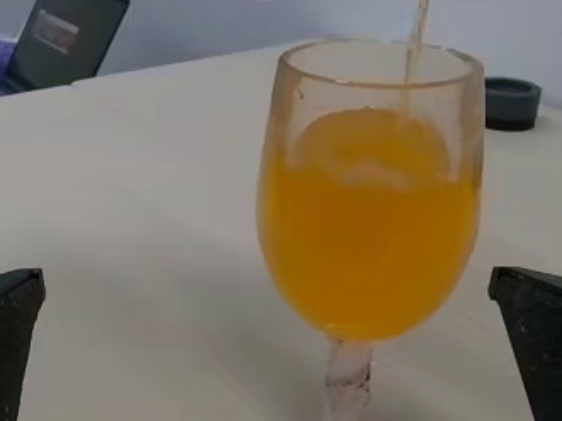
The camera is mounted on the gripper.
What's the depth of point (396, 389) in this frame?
About 13.1 inches

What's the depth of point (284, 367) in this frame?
About 13.4 inches

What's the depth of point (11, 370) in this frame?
About 3.3 inches

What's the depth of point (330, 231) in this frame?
About 7.9 inches

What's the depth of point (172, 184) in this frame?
About 20.9 inches

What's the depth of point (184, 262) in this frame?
About 16.6 inches

